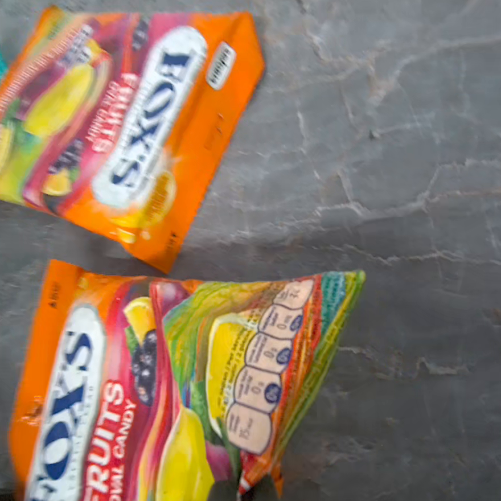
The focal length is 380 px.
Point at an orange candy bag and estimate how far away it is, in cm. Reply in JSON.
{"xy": [124, 93], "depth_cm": 19.4}
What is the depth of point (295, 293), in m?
0.109
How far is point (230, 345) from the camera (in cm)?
11.1
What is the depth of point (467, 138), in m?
0.152
